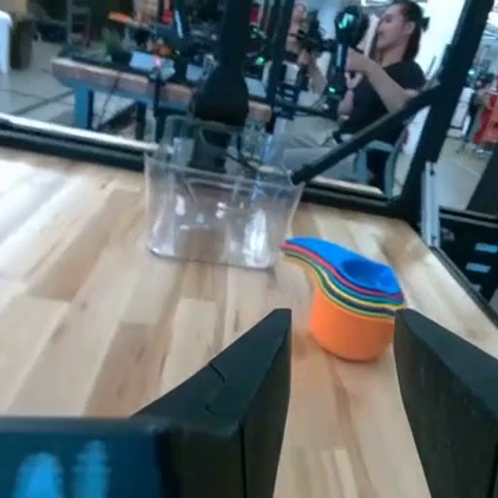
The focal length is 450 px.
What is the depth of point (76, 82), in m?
1.630
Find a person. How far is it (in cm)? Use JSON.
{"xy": [396, 62], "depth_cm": 229.2}
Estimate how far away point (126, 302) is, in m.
0.404
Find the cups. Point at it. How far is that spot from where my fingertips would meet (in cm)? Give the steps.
Where the fingertips would meet: at (350, 331), depth ≈ 11.0 cm
Cups: at (350, 307), depth ≈ 37.9 cm
Forward = object depth - fingertip depth = 37.9 - 11.0 = 26.9 cm
Right of the fingertips ≈ 2.5 cm
Down from the fingertips ≈ 2.7 cm
Distance = sqrt(forward^2 + right^2 + down^2) = sqrt(26.9^2 + 2.5^2 + 2.7^2) = 27.2 cm
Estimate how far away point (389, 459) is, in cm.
31.3
